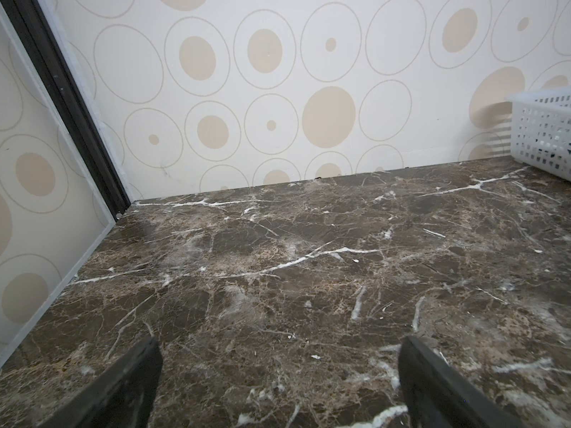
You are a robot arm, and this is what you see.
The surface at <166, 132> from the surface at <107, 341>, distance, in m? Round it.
~0.34 m
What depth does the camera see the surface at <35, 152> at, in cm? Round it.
~33 cm
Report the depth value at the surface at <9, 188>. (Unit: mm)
~289 mm
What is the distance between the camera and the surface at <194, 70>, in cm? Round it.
~40 cm
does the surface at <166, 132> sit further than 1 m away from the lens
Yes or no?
no
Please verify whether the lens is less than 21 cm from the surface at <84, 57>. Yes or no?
no
